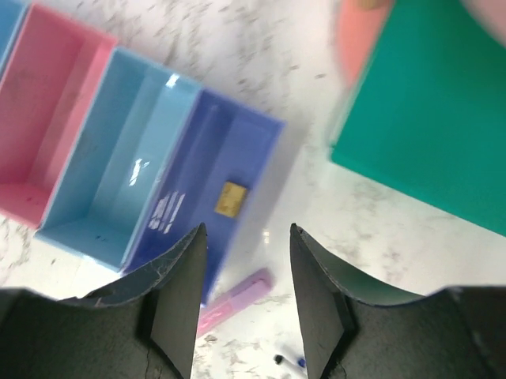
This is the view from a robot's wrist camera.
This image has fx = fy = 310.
How far is the green board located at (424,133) displaced sideways from the gripper fingers?
right: 16.3 cm
If we only count the gripper's forward direction, how far is the small yellow block located at (232,197) from the fingertips?
11.3 cm
find the forward offset of the green board from the fingertips along the approach axis
14.2 cm
The gripper must shift which way to line up with the small yellow block located at (232,197), left or right?
left
